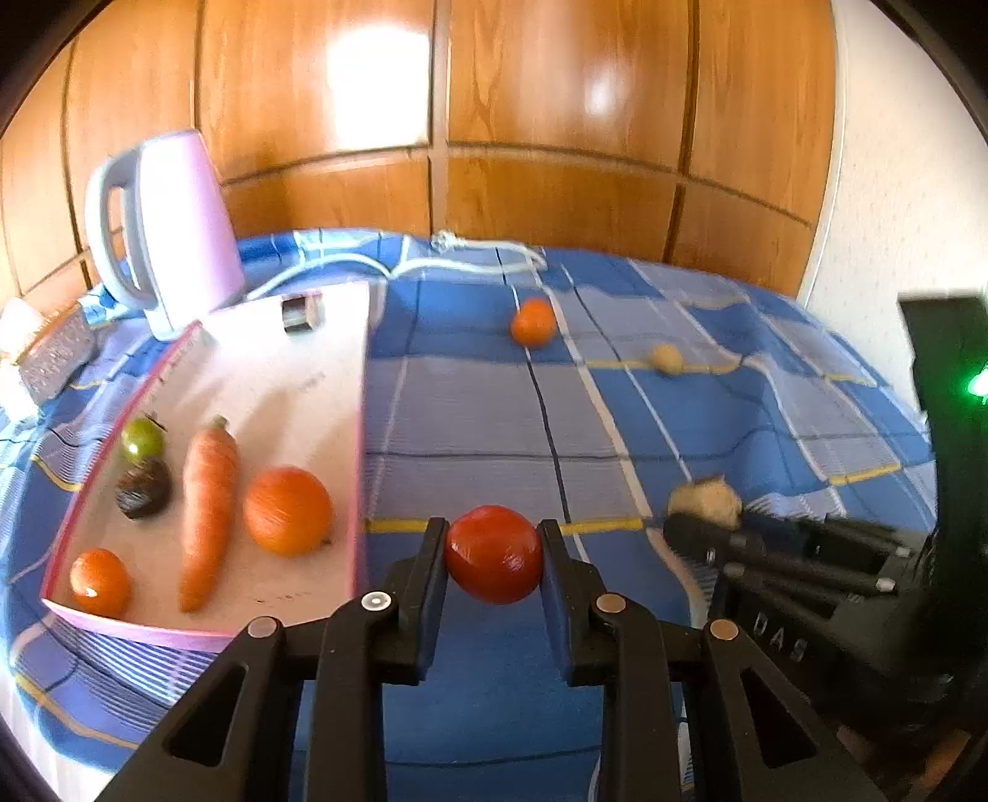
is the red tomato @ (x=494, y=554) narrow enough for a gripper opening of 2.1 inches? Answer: yes
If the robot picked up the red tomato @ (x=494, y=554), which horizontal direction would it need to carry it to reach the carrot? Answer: left
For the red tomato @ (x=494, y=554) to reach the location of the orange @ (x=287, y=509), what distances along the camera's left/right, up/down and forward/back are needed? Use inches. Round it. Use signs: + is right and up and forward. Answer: -3, 0, 1
